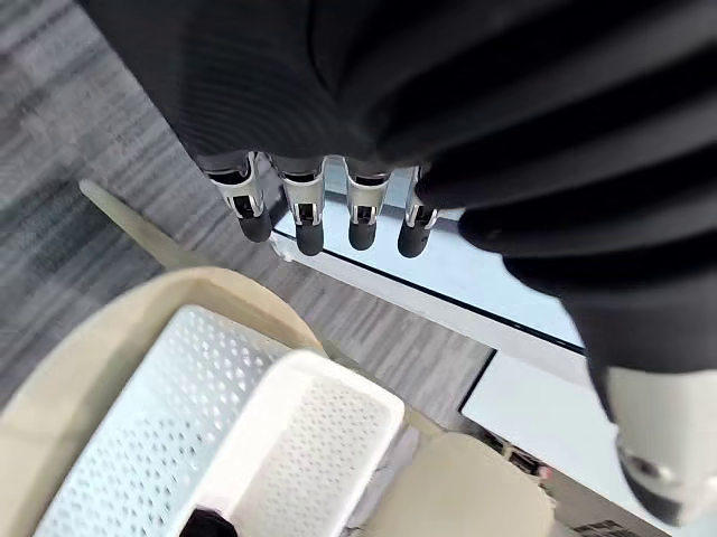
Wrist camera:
What's the camera depth reading for the basket near (279,426), in centimetres?
Answer: roughly 44.3 cm
Depth to the surface at (418,30), please. (in centimetres)
Answer: roughly 4.6 cm
Relative to the camera, is the surface at (192,142) farther off than the surface at (617,37)? Yes or no?
Answer: yes
In this picture, how far from the camera is the surface at (298,415), in centimetres?
Answer: roughly 45.0 cm
How far do you reckon the basket near (279,426) is from the surface at (192,142), in centimetres?
Answer: roughly 42.8 cm
